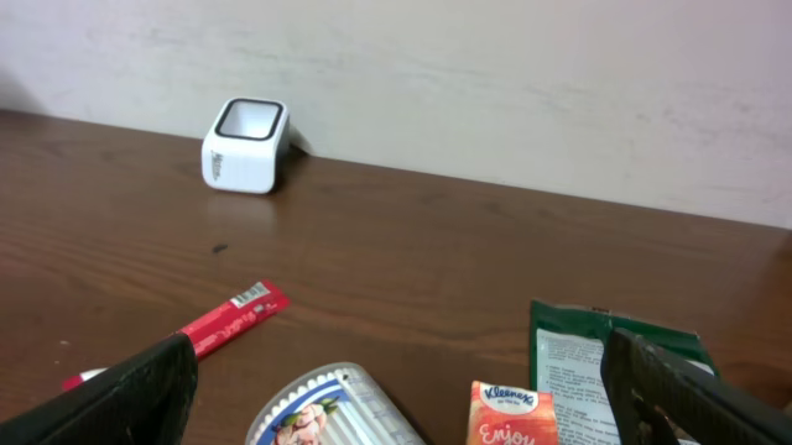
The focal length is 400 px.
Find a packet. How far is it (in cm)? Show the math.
Pixel: (512, 418)
Edges: (470, 412), (553, 412)
Size in pixels = 553 − 470 = 83 px
True size ≈ 4.9 cm
Distance = focal length × true size / size in pixels = 400 × 4.9 / 83 = 23.6 cm
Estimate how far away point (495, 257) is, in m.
0.445
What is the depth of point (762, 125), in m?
0.534
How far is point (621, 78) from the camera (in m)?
0.527
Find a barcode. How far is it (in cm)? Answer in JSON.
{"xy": [256, 291], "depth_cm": 33.9}
